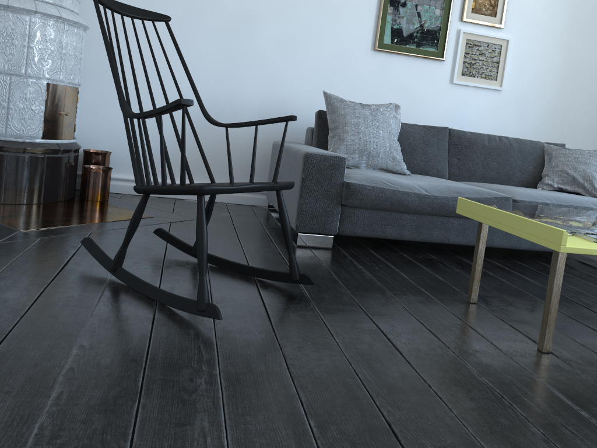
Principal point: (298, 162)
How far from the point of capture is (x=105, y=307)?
1.53 meters

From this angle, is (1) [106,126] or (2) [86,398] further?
(1) [106,126]

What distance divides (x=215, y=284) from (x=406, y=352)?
2.37 ft

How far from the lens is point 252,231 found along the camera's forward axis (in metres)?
2.82

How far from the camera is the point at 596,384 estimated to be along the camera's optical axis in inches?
55.7

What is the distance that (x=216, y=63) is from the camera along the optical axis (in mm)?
3528

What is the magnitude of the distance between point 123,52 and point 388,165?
188 centimetres

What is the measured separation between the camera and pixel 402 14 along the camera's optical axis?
12.4 feet

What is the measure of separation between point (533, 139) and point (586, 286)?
71.1 inches

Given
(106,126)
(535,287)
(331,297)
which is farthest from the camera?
(106,126)

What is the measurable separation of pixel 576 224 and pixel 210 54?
15.6 ft

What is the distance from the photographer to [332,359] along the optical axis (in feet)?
4.49

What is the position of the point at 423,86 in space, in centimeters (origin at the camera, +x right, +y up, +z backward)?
(94, 57, -385)

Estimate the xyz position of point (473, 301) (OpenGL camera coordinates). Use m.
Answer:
(0.68, -0.54, -2.01)

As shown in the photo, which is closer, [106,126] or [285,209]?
[285,209]

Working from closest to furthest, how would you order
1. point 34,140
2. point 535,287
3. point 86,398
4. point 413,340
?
point 86,398
point 413,340
point 535,287
point 34,140

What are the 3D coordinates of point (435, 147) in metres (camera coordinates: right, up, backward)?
(0.93, 0.10, -3.48)

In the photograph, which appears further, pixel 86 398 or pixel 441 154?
pixel 441 154

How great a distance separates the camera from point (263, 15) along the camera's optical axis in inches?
140

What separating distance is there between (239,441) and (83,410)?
1.03ft

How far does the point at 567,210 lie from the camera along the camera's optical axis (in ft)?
20.2

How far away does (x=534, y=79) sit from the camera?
4038 millimetres

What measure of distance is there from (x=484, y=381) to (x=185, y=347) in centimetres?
79
